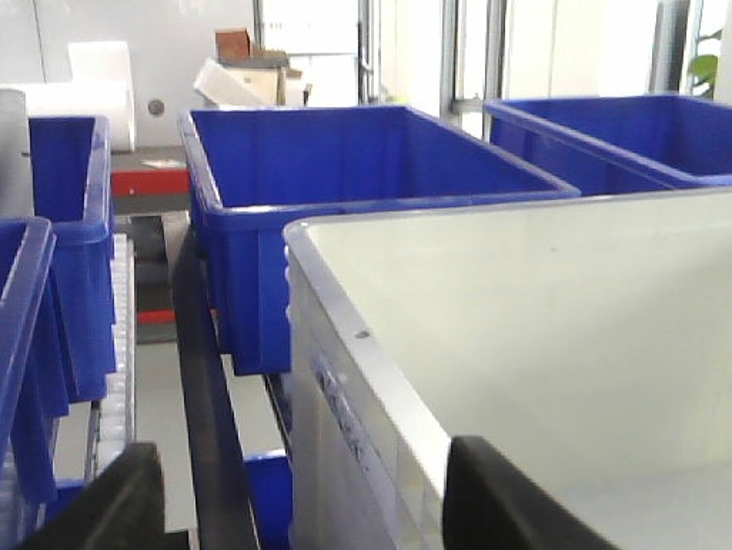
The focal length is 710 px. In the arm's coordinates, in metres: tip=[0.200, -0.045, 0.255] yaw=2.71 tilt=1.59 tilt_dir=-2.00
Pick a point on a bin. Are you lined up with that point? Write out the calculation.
Bin: at (581, 327)
Where the gripper would land if it went straight down: below the image
Error right in the image ≈ 0.184 m
Error up in the image ≈ 0.331 m
Image right, in the arm's axes = (cos(yaw), sin(yaw)) = (cos(2.71), sin(2.71)) = (-0.908, 0.418)
Image up, in the arm's axes = (-sin(yaw), cos(yaw)) = (-0.418, -0.908)
Move = error right * image right + error up * image up = 0.184 * (-0.908, 0.418) + 0.331 * (-0.418, -0.908) = (-0.305, -0.224) m
New position = tip + move = (0.200, -0.045) + (-0.305, -0.224) = (-0.105, -0.269) m
Distance to move = sqrt((-0.305)^2 + (-0.224)^2) = 0.378 m
Lined up (within 0.02 m)? 0.378 >= 0.02, so no
